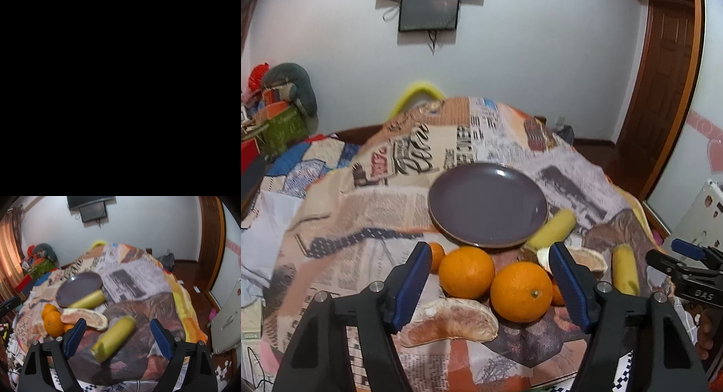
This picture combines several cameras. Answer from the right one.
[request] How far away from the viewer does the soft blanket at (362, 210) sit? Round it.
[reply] 29 centimetres
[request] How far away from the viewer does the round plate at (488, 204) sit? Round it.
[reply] 34 centimetres
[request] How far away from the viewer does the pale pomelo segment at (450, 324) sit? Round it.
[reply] 17 centimetres
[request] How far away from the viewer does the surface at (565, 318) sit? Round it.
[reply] 19 centimetres
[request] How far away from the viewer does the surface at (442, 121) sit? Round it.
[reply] 62 centimetres
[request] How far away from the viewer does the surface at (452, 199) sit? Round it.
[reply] 33 centimetres
